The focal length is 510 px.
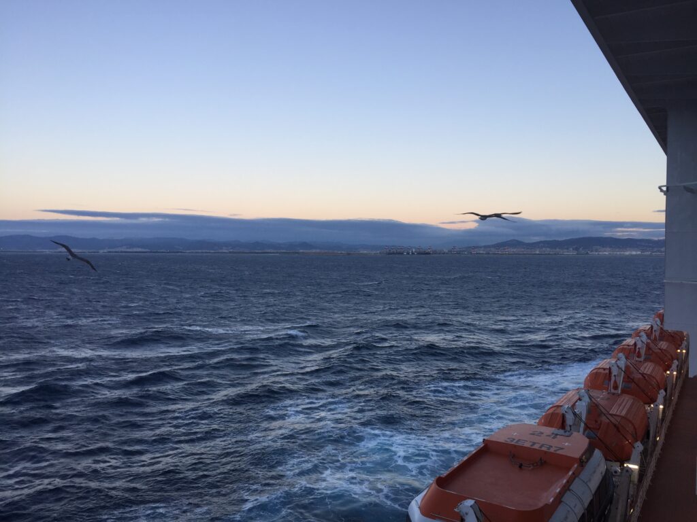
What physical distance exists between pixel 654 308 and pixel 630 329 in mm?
24389

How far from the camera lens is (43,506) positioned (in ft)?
59.6

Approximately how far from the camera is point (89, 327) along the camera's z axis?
189ft

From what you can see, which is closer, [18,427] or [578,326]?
[18,427]

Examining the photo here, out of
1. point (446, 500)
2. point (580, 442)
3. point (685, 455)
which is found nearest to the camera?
point (446, 500)

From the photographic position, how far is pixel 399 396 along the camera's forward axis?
30469mm

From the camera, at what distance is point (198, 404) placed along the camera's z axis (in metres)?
29.5

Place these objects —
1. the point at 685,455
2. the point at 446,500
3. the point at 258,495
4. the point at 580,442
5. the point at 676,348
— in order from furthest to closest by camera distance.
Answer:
1. the point at 676,348
2. the point at 258,495
3. the point at 685,455
4. the point at 580,442
5. the point at 446,500

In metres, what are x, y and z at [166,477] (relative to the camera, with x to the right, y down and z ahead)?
(-7.17, 8.54, 20.14)

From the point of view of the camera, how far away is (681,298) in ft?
82.6

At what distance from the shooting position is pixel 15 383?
33.5 meters

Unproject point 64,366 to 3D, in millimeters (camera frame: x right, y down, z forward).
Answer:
(-21154, 7879, 38062)

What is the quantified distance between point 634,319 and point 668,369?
5204 cm

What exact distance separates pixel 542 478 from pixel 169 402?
25.3 meters

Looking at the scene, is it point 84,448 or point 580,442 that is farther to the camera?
point 84,448

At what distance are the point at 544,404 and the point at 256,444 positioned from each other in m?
15.9

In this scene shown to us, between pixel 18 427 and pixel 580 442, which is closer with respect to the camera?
pixel 580 442

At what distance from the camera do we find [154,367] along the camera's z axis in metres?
38.2

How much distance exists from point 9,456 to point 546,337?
45.5 m

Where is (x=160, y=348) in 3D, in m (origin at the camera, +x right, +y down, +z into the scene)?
(-16.84, 7.83, 45.75)

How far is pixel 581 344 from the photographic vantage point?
47312 millimetres

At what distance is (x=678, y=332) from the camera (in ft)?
78.9

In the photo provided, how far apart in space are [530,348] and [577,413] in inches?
1387
